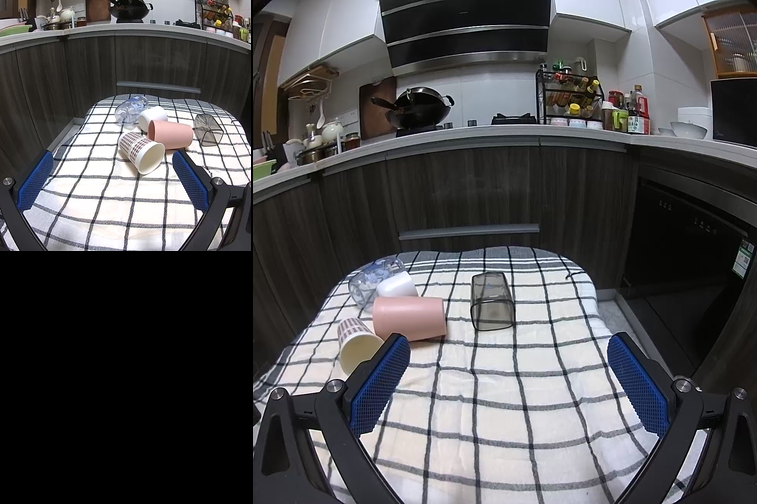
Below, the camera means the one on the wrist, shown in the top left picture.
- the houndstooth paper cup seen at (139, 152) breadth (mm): 59
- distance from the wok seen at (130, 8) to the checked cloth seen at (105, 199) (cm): 109
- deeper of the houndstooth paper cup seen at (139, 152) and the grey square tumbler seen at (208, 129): grey square tumbler
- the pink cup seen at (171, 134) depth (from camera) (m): 0.30
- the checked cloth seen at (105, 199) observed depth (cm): 23
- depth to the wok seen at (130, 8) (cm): 84
